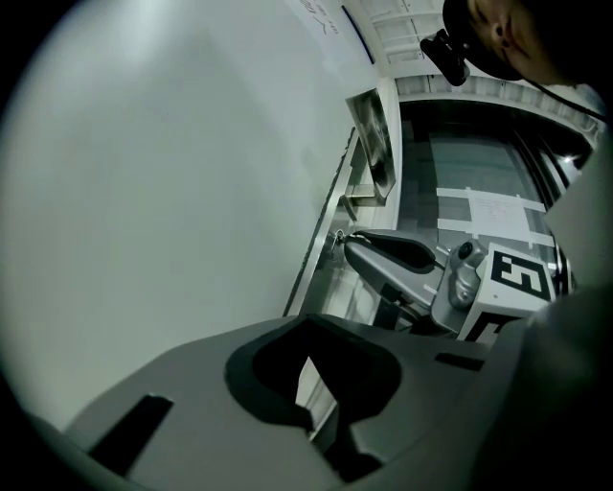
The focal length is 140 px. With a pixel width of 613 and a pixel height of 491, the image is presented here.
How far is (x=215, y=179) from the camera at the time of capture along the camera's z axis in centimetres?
7.2

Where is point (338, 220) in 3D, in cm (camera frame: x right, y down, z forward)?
(3.9, -2.9, 16.9)

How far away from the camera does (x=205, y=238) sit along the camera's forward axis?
0.242 feet

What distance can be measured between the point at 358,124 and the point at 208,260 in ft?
0.472

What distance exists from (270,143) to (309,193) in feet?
0.200

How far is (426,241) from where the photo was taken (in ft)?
0.440

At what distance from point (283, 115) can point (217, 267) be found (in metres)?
0.130

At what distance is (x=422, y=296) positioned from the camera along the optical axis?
0.308 ft

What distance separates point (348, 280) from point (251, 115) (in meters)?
0.215

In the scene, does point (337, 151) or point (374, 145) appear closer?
point (374, 145)

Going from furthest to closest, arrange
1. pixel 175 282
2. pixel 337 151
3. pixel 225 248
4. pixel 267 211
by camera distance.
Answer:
pixel 337 151
pixel 267 211
pixel 225 248
pixel 175 282

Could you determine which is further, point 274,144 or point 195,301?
point 274,144

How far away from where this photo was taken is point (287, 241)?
5.00 inches

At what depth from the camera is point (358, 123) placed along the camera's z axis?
88mm

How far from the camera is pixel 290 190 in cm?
12.0

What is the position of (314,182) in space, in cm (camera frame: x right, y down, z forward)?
(0.9, -6.5, 14.4)

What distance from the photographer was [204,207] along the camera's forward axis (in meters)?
0.071
